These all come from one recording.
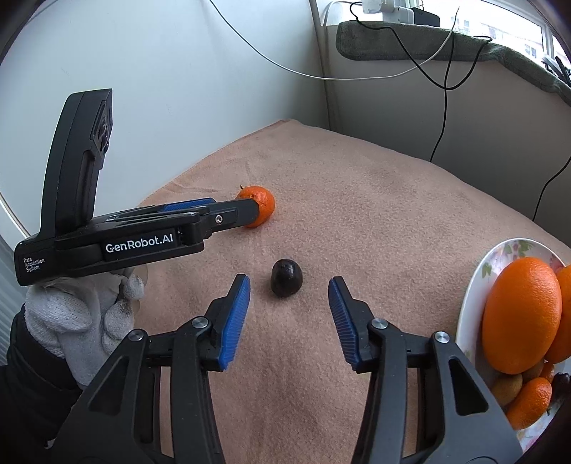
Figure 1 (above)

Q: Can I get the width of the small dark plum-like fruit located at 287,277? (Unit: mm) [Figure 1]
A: 23 mm
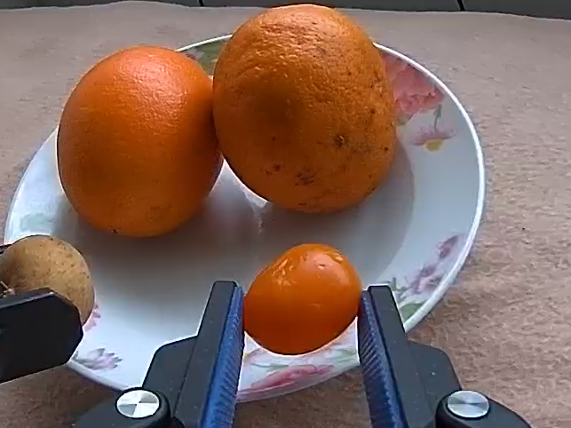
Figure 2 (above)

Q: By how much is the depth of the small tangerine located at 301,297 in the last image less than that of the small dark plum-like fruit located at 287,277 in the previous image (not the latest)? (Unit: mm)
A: 36 mm
